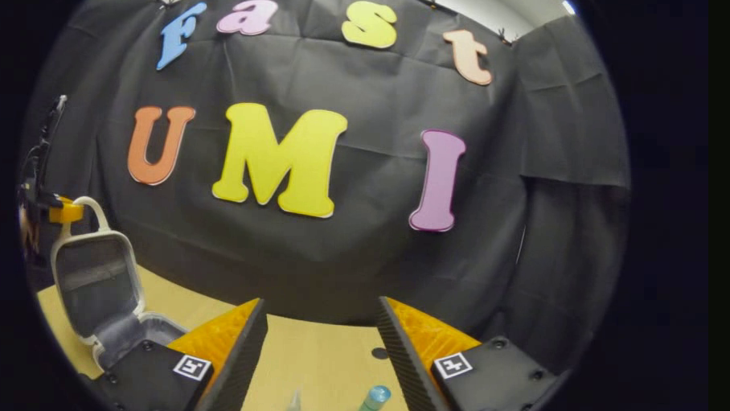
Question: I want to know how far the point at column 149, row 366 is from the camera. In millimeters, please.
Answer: About 48 millimeters.

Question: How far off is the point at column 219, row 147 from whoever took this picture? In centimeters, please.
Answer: About 68.6 centimeters.

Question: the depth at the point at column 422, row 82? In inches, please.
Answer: About 29.4 inches.

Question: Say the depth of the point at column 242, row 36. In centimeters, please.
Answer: About 63.6 centimeters.

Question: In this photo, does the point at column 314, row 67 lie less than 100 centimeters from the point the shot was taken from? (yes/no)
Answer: Yes.

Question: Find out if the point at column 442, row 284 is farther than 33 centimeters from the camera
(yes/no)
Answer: Yes.

